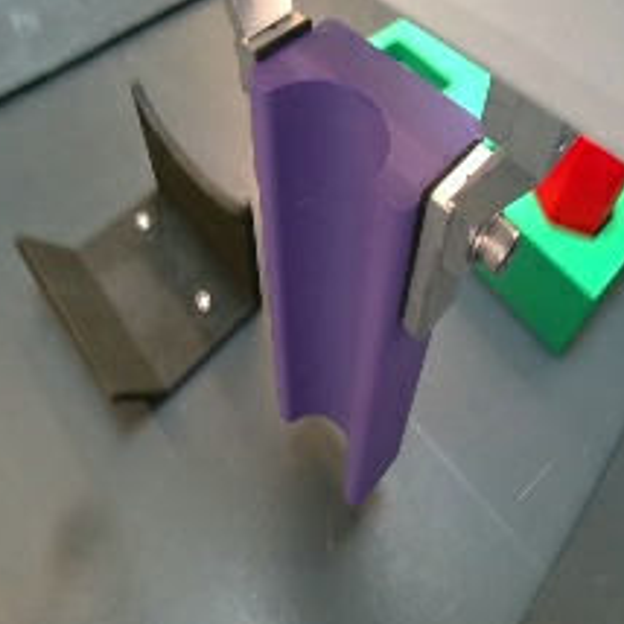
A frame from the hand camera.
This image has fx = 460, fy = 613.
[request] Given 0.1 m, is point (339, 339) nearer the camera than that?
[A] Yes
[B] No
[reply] [B] No
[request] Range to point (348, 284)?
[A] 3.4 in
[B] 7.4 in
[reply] [B] 7.4 in
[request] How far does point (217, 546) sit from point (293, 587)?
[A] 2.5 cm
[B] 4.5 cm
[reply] [B] 4.5 cm
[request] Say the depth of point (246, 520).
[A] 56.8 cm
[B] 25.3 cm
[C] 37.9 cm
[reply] [B] 25.3 cm
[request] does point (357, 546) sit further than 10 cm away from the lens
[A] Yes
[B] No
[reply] [A] Yes
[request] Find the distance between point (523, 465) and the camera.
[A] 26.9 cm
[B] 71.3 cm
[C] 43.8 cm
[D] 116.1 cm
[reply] [A] 26.9 cm
